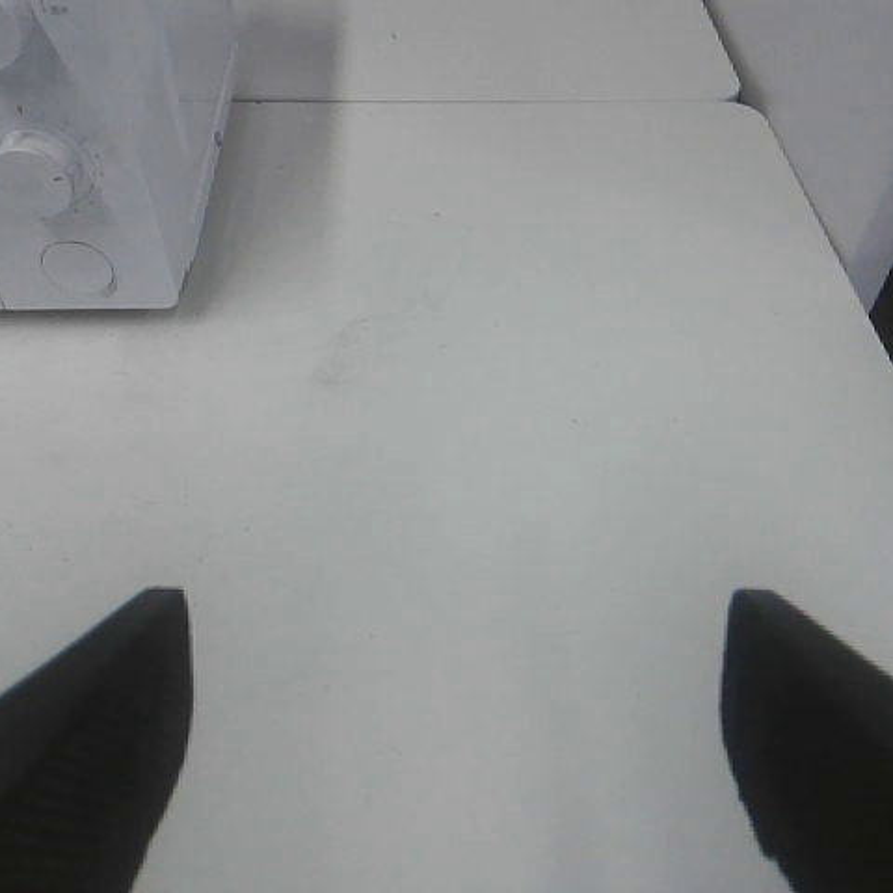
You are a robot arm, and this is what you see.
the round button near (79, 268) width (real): 0.035 m
